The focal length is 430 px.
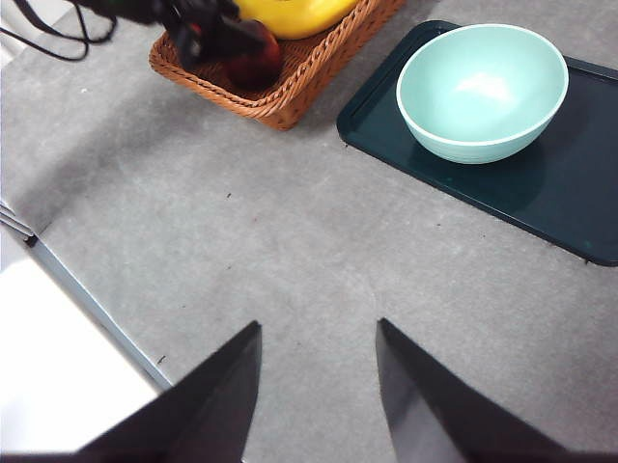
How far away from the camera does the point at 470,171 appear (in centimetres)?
35.8

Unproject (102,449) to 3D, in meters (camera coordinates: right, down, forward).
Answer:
(-0.033, 0.034, 0.067)

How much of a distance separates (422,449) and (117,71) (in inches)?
23.86

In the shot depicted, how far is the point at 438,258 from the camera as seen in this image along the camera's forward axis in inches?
13.11

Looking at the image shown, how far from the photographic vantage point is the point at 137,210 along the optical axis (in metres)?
0.442

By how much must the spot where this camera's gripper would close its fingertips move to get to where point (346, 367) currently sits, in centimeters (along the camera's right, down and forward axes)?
(2.0, 6.9, 19.0)

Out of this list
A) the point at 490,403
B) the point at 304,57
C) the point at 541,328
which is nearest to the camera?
the point at 490,403

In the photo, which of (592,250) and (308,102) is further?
(308,102)

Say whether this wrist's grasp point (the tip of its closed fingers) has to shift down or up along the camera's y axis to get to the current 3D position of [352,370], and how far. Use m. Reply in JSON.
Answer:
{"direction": "down", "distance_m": 0.071}

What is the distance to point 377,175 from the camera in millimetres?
384

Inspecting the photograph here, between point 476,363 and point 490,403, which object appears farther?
point 476,363

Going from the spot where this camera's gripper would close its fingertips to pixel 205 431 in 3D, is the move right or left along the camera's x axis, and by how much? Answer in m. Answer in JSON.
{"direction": "left", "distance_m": 0.021}

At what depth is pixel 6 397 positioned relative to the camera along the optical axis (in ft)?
1.253

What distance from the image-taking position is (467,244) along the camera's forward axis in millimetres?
332

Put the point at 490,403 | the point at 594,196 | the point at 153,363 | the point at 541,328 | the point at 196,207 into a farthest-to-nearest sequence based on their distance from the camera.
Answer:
the point at 196,207 → the point at 153,363 → the point at 594,196 → the point at 541,328 → the point at 490,403

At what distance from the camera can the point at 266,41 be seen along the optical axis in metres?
0.421

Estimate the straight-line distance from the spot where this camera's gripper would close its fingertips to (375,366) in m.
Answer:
0.201

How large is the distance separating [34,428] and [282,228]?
0.265 metres

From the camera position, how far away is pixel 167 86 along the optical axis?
1.709 feet

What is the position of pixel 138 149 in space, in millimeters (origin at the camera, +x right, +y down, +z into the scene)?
(-197, -90, 485)

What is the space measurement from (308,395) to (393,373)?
0.751ft

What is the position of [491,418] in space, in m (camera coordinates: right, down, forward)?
(0.030, 0.032, 0.074)

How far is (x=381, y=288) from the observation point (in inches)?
13.10

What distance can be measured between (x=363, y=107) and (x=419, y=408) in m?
0.371

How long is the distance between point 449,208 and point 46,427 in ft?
1.230

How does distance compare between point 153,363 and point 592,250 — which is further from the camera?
point 153,363

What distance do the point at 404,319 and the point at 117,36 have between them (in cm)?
55.3
